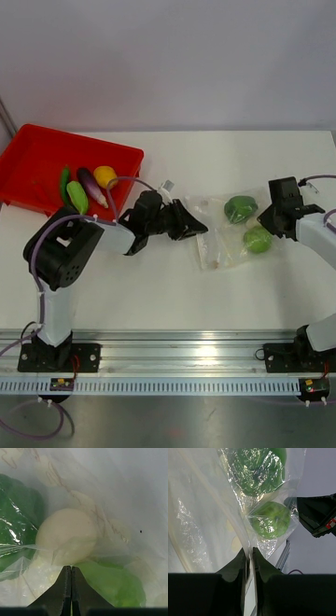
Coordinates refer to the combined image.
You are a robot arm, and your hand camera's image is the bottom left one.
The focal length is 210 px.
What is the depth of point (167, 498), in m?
0.168
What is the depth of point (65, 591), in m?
0.099
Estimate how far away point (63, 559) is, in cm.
19.7
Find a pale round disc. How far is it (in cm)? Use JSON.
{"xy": [66, 537], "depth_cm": 19.4}
